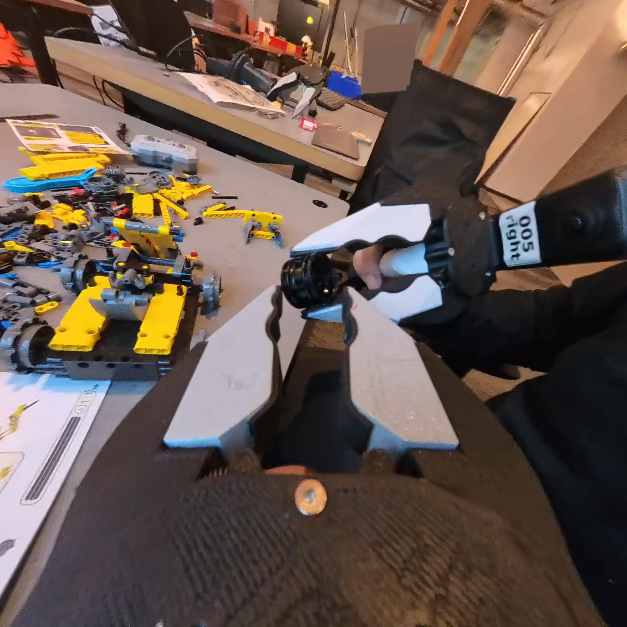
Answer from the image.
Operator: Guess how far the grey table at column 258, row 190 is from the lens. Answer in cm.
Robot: approx. 53.5 cm
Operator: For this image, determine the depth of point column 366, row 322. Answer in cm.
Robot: approx. 10.3 cm
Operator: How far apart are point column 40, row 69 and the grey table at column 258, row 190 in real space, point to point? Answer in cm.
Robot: approx. 236.9 cm
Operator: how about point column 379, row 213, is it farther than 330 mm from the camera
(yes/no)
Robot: no
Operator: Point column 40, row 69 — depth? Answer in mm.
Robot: approx. 1672 mm
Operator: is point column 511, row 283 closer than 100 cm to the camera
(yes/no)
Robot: no
